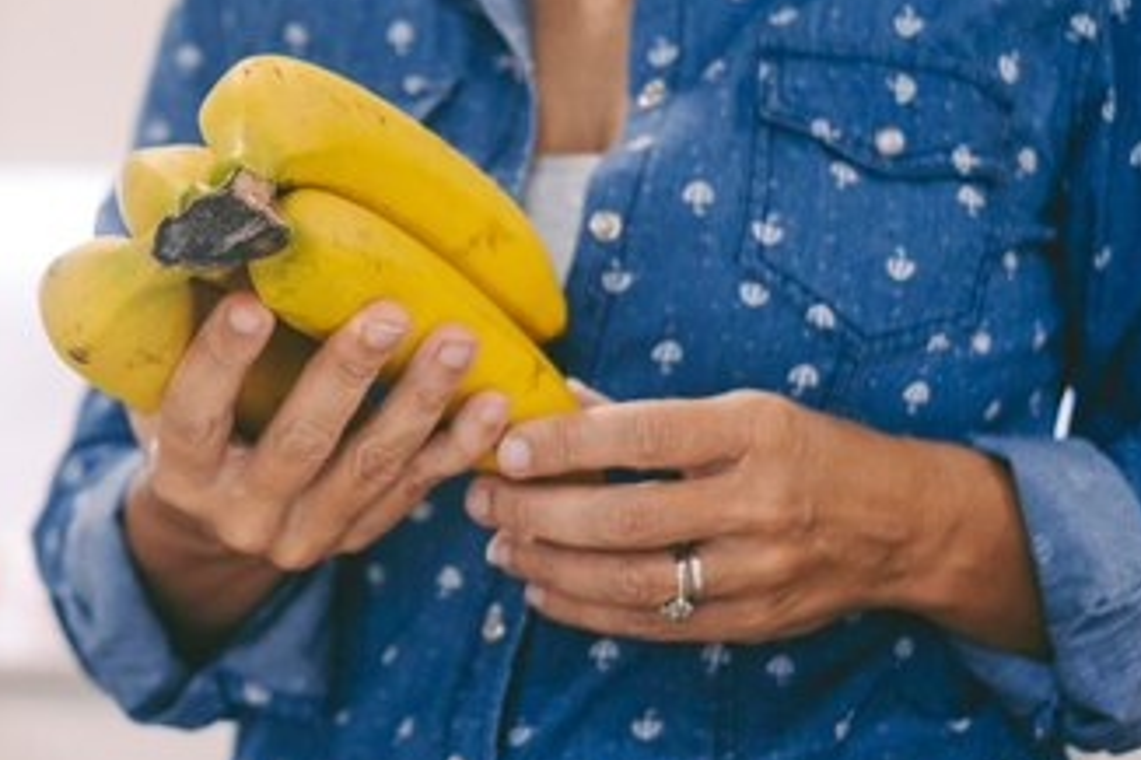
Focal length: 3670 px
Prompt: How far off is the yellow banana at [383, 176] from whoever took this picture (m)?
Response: 1.325 m

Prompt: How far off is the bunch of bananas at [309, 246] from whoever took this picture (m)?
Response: 1.294 m

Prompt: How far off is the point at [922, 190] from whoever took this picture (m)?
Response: 1.539 m

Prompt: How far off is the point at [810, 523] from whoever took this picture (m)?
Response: 1.413 m

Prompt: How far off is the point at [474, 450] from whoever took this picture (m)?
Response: 1.385 m

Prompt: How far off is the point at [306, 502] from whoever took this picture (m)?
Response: 1.426 m

